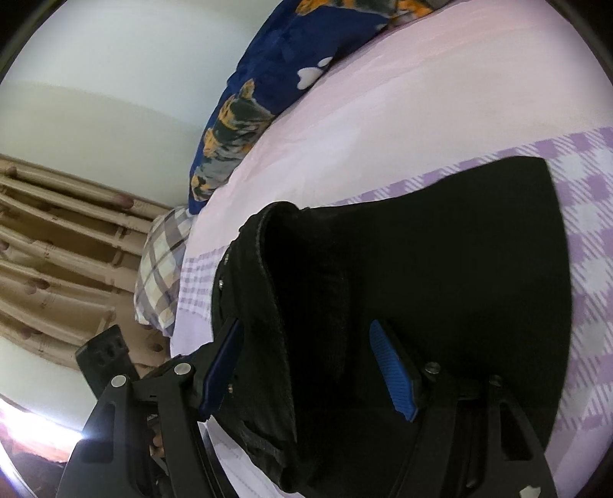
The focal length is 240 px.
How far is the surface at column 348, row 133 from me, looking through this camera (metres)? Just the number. 0.179
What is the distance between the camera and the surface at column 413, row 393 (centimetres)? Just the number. 6.3
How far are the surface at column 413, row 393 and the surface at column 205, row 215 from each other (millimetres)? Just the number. 634
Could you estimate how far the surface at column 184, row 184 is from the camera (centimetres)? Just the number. 86.5
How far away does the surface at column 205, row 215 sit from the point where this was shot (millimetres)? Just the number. 593
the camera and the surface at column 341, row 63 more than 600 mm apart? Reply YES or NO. NO
